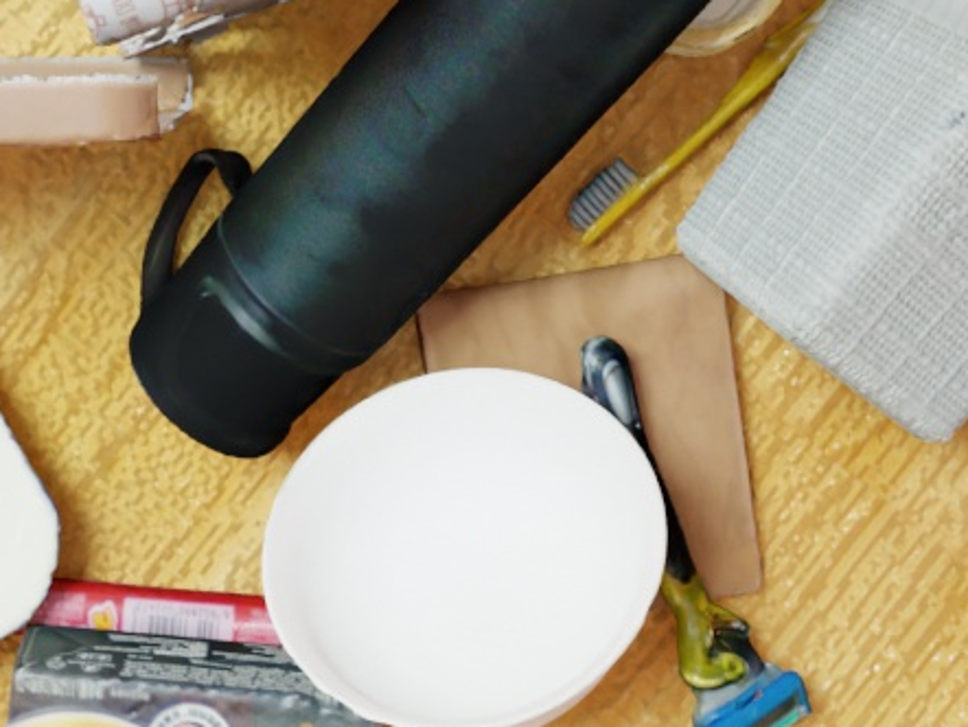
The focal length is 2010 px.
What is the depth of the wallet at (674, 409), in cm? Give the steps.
Endpoints: (424, 367), (736, 367)
Actual size: about 10.1 cm
Apparent size = 736 - 424 = 312 px
Distance = focal length * actual size / apparent size = 2010 * 10.1 / 312 = 65.1 cm
